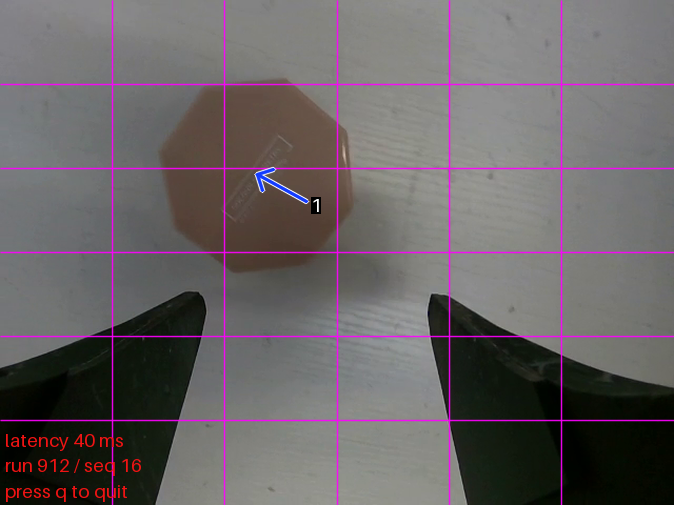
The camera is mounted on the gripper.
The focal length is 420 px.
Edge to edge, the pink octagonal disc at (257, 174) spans 6 centimeters.
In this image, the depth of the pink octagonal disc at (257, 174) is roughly 14 centimeters.
